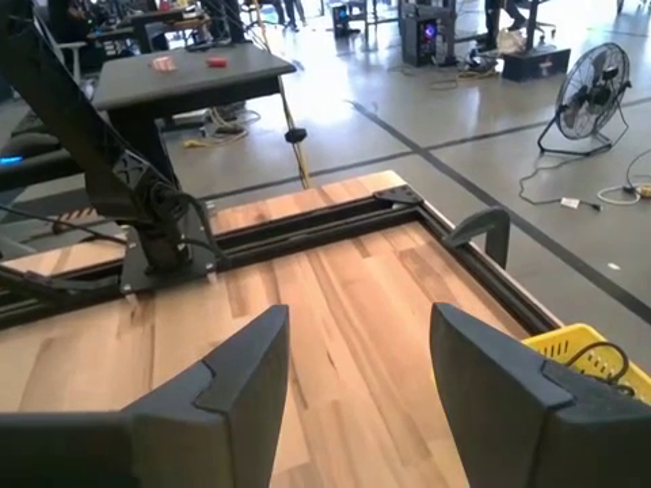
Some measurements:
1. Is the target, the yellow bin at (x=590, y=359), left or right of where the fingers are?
Right
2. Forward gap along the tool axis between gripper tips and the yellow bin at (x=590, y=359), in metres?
Around 0.217 metres
